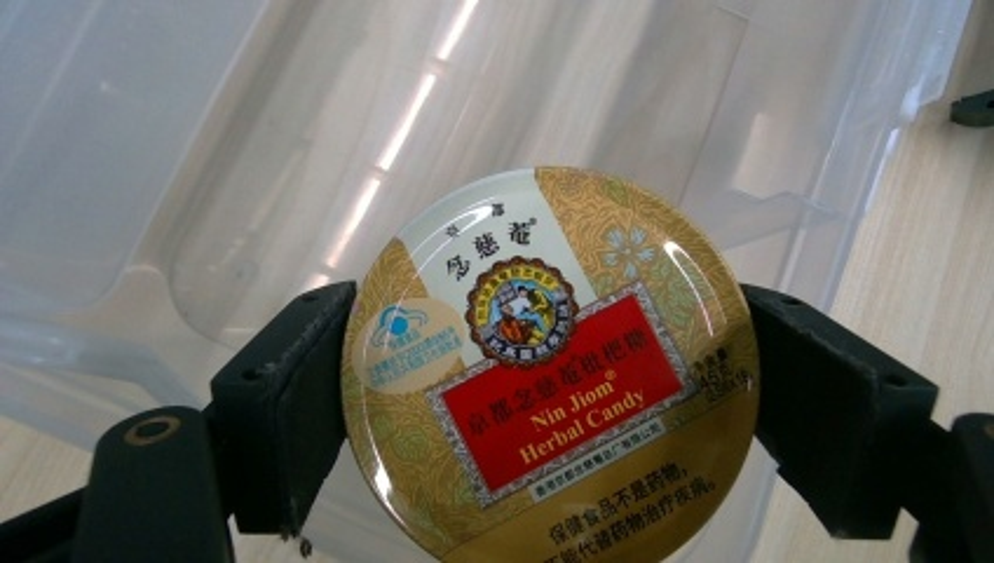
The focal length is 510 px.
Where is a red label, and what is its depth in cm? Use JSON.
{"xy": [528, 414], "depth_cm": 8.0}
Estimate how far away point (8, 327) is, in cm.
19.1
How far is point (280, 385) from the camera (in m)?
0.068
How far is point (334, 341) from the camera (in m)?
0.085
